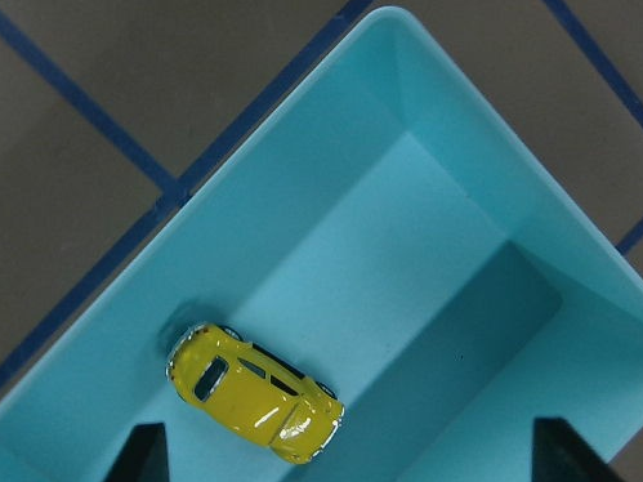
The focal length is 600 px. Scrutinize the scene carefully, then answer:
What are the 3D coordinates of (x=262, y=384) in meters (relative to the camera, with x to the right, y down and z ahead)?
(-0.033, 0.079, 0.330)

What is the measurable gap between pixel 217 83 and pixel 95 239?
0.358 feet

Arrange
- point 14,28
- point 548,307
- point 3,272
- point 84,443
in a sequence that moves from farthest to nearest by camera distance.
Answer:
point 548,307 > point 84,443 > point 3,272 > point 14,28

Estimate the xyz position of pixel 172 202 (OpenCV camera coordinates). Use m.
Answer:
(-0.083, -0.021, 0.327)

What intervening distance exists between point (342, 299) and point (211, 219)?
0.294 ft

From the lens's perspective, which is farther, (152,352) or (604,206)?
(604,206)

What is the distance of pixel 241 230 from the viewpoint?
334mm

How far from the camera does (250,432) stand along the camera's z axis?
0.336m

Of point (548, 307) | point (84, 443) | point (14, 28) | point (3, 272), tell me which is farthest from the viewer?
point (548, 307)

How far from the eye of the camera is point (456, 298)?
0.366 m

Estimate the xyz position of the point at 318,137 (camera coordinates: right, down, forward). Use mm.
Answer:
(-1, -58, 330)

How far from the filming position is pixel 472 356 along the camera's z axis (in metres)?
0.375

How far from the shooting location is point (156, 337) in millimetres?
339

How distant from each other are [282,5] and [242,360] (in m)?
0.193

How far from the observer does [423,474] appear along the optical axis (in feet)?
1.235

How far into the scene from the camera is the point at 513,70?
0.341 m

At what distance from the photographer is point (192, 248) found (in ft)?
1.090

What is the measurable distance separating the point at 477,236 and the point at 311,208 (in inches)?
4.04

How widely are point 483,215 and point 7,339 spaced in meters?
0.283

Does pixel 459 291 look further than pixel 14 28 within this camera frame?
Yes

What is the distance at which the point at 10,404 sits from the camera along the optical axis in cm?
26.0

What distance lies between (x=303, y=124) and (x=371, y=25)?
85 millimetres

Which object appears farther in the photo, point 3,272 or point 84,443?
point 84,443
